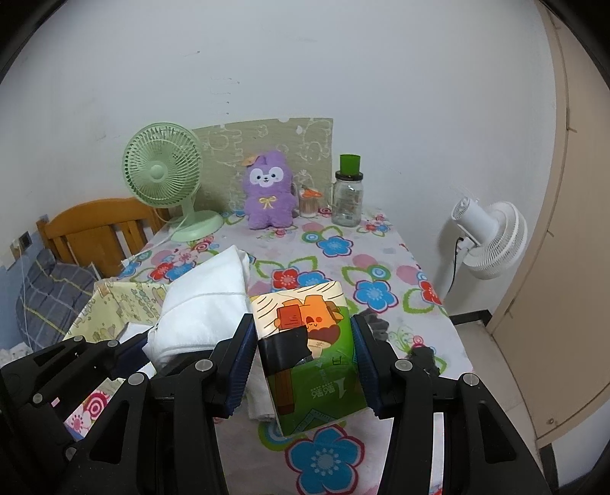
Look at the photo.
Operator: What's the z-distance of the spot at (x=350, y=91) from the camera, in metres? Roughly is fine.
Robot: 0.53
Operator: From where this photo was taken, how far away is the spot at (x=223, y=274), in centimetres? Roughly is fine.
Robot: 14
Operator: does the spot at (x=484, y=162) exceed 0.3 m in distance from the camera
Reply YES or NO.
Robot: YES
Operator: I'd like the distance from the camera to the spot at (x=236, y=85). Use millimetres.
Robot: 509
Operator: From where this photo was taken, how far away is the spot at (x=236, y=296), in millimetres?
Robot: 134
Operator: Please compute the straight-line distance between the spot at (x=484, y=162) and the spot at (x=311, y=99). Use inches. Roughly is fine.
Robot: 26
